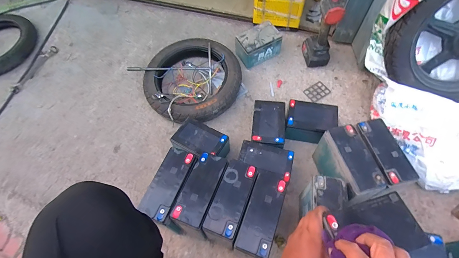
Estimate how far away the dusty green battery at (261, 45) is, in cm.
93.2
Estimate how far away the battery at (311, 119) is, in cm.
77.5
